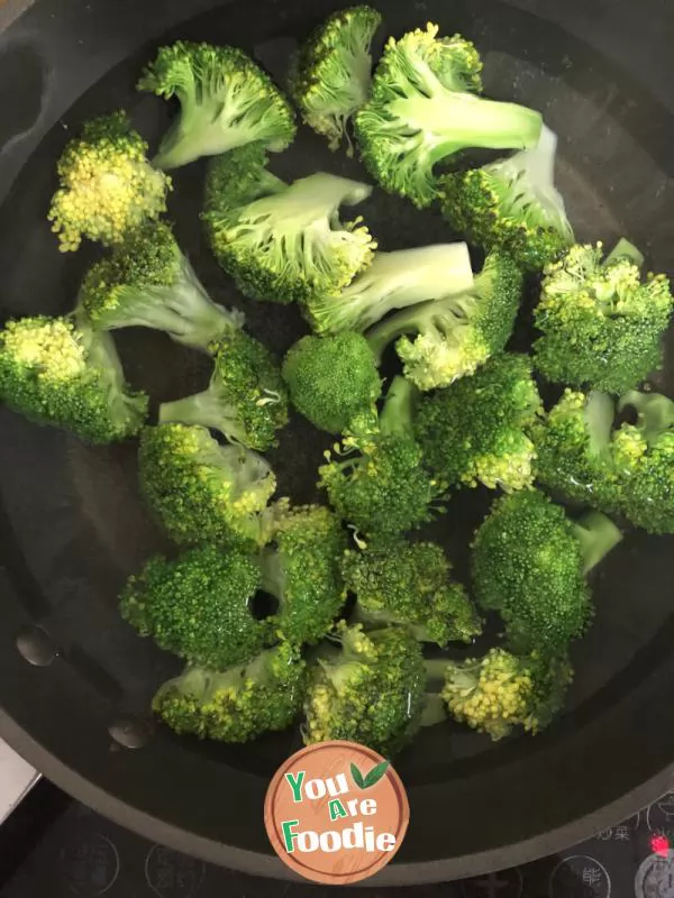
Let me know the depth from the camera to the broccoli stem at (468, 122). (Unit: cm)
42.3 cm
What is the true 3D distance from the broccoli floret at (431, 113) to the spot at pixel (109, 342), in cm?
14.2 cm
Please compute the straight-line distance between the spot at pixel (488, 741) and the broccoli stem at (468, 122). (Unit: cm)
22.2 cm
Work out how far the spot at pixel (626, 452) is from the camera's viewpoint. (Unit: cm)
41.9 cm
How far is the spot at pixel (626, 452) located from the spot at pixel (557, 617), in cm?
6.3 cm
